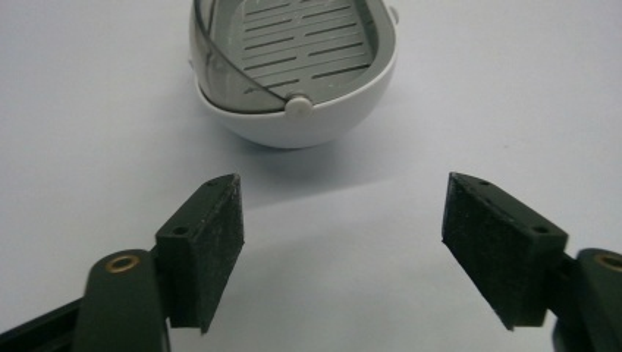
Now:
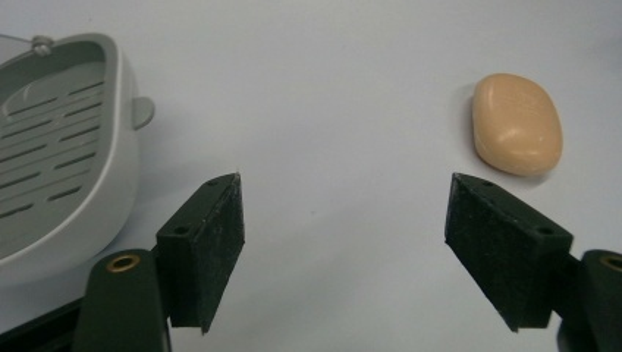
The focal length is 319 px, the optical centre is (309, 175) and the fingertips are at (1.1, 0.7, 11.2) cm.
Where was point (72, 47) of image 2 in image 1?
out of view
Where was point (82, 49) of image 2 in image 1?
out of view
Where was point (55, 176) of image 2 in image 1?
[313, 60]
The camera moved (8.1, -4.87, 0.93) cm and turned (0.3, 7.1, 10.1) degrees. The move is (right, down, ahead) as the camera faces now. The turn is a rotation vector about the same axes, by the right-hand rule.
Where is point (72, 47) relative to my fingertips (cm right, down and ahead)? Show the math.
Match in image 1: out of view, so can't triangulate
Estimated depth ≈ 16.8 cm
Right of the camera = (x - centre x) · depth / focal length = (72 - 309) · 16.8 / 319 = -12.5 cm
Down from the camera = (y - centre y) · depth / focal length = (47 - 175) · 16.8 / 319 = -6.7 cm
From the fingertips = (right, down, depth) - fingertips = (-12.5, -6.7, 16.8) - (1.1, 0.7, 11.2) = (-13.6, -7.4, 5.6) cm
Between the fingers? no
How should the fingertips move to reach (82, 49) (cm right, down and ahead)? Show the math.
Match in image 1: out of view, so can't triangulate
Estimated depth ≈ 16.8 cm
Right of the camera ≈ -12.1 cm
Down from the camera ≈ -6.7 cm
From the fingertips = (right, down, depth) - fingertips = (-12.1, -6.7, 16.8) - (1.1, 0.7, 11.2) = (-13.2, -7.4, 5.6) cm
Between the fingers? no
